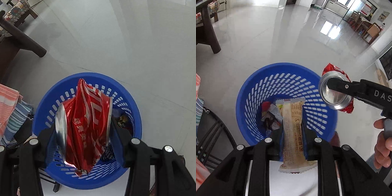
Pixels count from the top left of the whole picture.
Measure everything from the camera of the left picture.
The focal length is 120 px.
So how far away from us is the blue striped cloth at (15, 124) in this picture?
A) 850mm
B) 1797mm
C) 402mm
C)
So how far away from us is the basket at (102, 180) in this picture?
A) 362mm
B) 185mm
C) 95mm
B)
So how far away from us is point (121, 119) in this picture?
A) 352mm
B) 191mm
A)
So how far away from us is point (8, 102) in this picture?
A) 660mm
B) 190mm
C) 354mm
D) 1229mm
C)
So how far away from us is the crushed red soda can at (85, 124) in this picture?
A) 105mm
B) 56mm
A)
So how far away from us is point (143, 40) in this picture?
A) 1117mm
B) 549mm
B)
